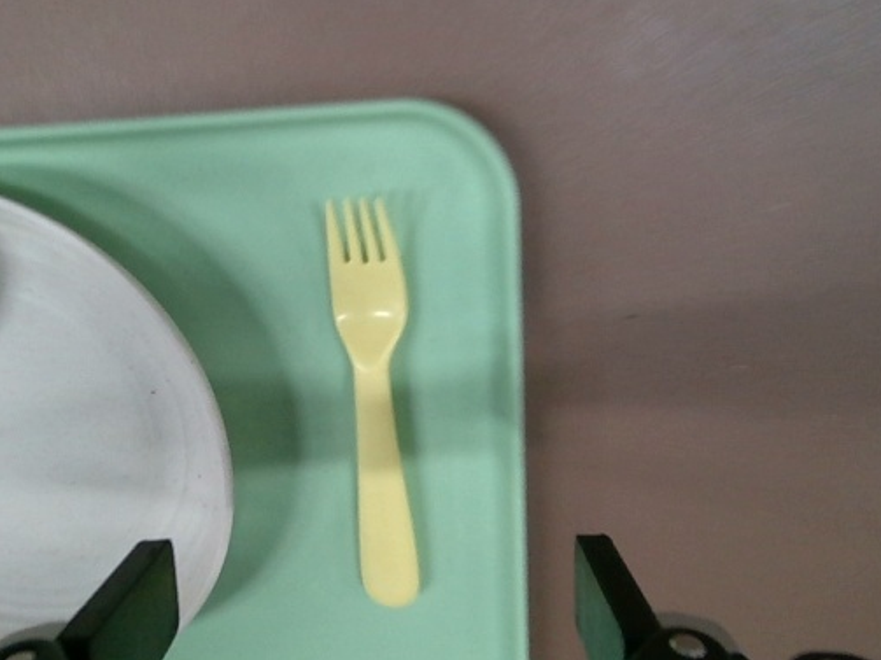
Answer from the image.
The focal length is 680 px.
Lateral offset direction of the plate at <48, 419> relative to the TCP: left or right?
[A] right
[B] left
B
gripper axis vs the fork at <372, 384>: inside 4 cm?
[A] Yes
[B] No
A
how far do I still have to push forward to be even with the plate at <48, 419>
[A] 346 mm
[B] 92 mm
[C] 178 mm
B
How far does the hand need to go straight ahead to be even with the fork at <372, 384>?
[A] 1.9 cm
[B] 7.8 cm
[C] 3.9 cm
B
